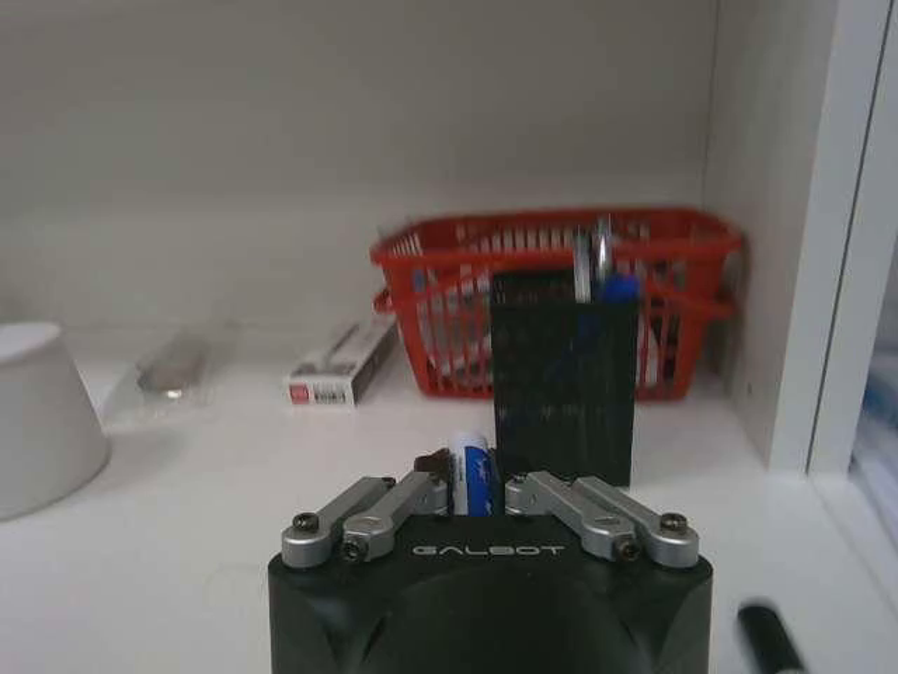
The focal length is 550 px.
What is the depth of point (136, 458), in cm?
37.5
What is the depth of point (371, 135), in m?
0.52
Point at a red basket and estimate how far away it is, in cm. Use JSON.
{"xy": [545, 259], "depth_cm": 33.1}
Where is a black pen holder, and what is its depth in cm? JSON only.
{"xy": [561, 377], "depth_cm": 27.7}
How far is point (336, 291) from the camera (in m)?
0.59
